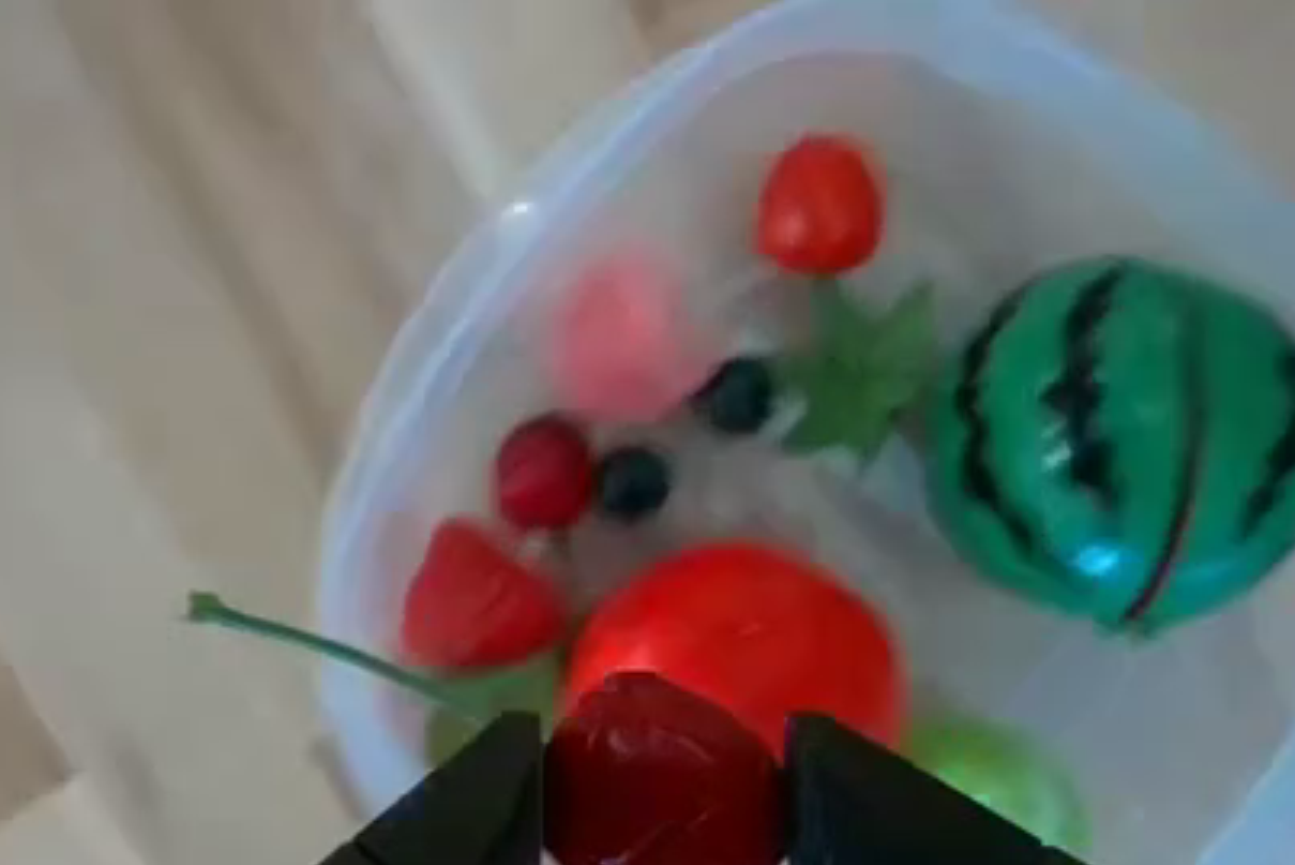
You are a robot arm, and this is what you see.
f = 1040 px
**Would a 0.04m slot accommodate the small red tomato at column 824, row 204 widthwise?**
Yes.

**Of the small red tomato at column 824, row 204 and the red fruit at column 660, row 773, which sits deeper in the scene?**
The small red tomato.

**Can you measure the red fruit at column 660, row 773 to the small red tomato at column 824, row 204?**
Roughly 0.131m.

